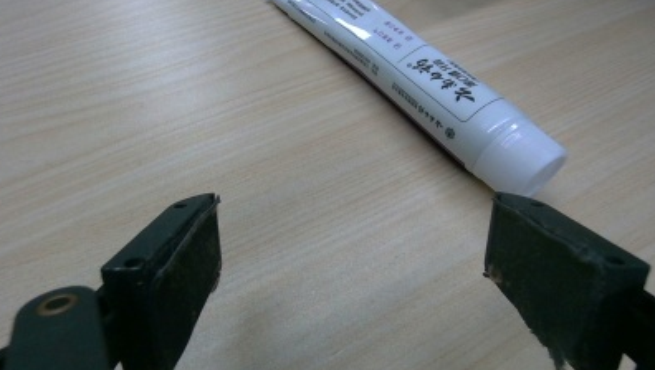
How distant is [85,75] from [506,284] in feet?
0.71

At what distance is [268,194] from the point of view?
14.8 centimetres

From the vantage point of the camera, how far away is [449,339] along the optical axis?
0.12 meters

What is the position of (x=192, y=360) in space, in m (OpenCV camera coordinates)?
(-0.042, 0.055, 0.111)

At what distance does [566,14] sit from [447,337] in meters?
0.23

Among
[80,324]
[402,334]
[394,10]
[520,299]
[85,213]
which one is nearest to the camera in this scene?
[80,324]

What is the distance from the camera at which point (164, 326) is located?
0.07 m

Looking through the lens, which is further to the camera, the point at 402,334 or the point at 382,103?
the point at 382,103

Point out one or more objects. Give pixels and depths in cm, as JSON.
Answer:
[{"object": "toothpaste tube", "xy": [414, 80], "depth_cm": 15.6}]

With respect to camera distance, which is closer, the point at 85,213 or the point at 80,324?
the point at 80,324

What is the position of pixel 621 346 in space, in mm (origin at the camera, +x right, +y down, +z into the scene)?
(51, 28, 62)

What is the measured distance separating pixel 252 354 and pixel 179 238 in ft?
0.19

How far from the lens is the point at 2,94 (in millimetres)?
178

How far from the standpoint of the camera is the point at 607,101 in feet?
0.61

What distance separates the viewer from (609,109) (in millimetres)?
182

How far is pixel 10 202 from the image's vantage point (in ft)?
0.47

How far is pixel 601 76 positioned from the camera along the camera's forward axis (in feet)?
0.65

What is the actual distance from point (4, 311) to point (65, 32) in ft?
0.55
